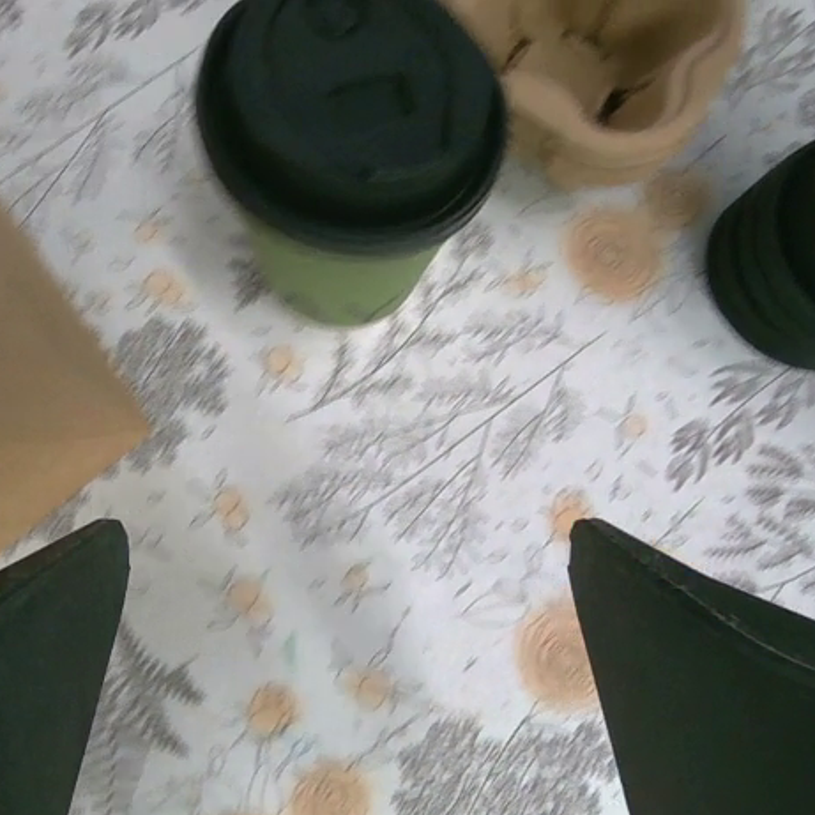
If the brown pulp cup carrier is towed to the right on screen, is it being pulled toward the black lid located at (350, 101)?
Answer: no
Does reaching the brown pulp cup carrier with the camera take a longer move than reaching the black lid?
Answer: yes
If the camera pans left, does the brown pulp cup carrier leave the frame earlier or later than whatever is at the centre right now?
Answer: earlier
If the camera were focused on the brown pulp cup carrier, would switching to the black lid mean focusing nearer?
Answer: yes
